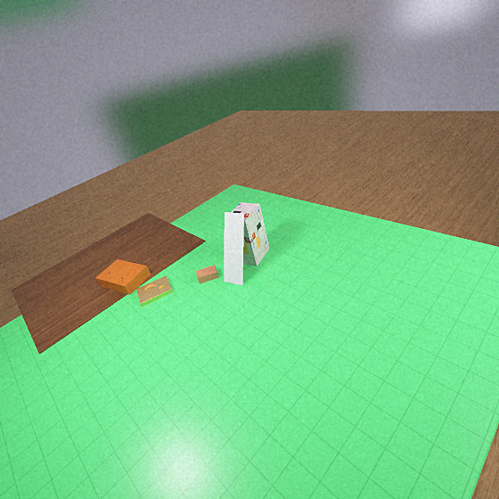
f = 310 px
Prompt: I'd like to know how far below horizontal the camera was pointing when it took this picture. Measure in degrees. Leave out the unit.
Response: 35

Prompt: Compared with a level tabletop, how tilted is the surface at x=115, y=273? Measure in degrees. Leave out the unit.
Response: 0

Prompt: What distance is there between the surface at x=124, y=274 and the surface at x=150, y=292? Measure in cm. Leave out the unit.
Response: 10.9

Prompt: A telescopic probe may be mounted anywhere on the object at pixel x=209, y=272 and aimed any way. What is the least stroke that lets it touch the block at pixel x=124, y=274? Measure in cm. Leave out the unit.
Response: 15.2

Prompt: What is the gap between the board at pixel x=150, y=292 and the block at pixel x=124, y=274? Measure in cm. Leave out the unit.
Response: 1.3

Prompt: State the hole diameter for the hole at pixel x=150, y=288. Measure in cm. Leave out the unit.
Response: 3.2

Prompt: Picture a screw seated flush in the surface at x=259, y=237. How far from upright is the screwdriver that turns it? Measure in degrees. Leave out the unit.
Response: 90

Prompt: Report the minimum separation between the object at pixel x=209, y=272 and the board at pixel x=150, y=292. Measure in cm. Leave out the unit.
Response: 7.1

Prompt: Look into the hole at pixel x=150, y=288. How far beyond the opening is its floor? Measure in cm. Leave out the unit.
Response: 0.5

